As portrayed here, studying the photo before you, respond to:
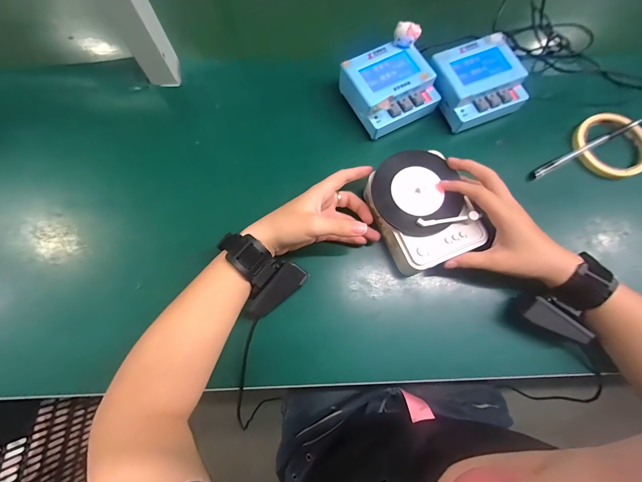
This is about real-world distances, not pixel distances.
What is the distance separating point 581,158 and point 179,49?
893mm

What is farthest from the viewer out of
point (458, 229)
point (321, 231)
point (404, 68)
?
point (404, 68)

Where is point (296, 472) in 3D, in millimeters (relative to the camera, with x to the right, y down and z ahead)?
(-36, 335, 423)

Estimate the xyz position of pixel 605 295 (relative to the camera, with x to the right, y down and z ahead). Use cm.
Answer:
(28.5, 5.5, 29.3)

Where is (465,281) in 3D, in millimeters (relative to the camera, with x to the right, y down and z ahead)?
(181, 50, 366)

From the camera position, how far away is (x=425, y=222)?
31.3 centimetres

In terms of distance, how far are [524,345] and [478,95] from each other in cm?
31.2

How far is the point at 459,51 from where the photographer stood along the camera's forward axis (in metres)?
0.382

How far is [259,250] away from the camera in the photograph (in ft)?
0.978

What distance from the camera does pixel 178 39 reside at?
2.434ft

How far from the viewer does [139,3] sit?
333mm

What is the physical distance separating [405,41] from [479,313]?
35.8cm

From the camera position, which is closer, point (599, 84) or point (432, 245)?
point (432, 245)

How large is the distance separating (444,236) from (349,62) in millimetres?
254

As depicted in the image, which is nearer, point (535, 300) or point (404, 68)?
point (535, 300)

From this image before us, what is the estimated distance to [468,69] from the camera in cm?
37.9

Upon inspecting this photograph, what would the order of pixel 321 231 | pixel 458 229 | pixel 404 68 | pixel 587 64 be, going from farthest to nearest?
pixel 587 64
pixel 404 68
pixel 458 229
pixel 321 231

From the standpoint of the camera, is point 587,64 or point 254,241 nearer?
point 254,241

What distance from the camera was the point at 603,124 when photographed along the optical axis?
42.0cm

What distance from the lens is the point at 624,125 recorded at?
40.6 cm

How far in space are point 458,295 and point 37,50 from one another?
110.5 cm

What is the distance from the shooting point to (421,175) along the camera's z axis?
1.100ft

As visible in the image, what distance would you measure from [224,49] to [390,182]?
2.246 feet
